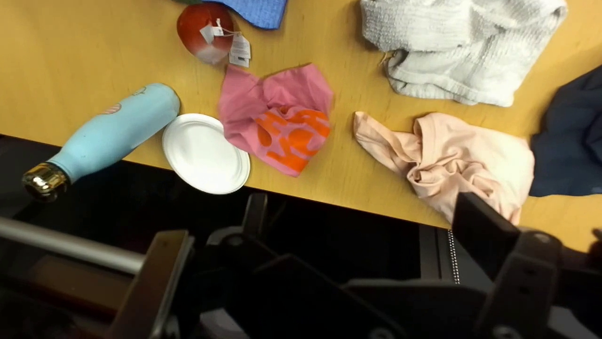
the spot at (528, 207) depth from viewpoint: 531 mm
depth to the spot at (309, 29): 472 mm
closer one (the spot at (443, 175), the spot at (49, 108)): the spot at (443, 175)
range the spot at (443, 175) to the spot at (27, 177): 523 mm
